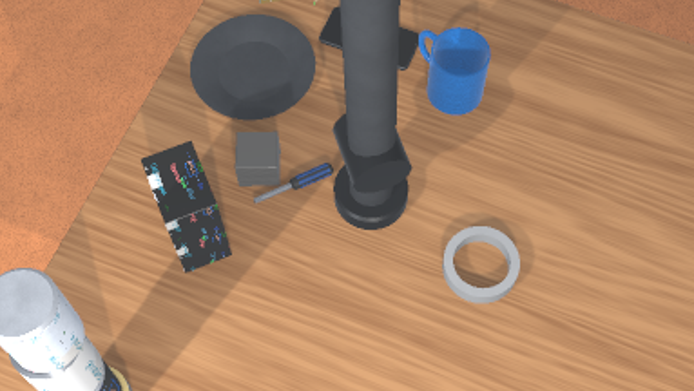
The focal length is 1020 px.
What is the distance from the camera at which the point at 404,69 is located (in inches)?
59.09

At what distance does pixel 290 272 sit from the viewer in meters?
1.37

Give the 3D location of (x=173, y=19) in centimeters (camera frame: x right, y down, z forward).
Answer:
(-39.8, -40.4, 232.9)

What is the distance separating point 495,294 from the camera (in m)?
1.33

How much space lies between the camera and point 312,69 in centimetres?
148.6

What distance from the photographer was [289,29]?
4.981 feet

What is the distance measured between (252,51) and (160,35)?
0.86m

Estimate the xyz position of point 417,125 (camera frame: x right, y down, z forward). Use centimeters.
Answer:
(10.2, -10.0, 146.3)

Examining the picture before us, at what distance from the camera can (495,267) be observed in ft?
4.49

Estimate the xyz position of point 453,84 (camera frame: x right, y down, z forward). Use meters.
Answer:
(0.147, -0.153, 1.395)

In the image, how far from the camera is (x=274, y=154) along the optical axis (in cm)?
138.2

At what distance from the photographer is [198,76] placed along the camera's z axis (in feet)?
4.87

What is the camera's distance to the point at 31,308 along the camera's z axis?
0.97 m
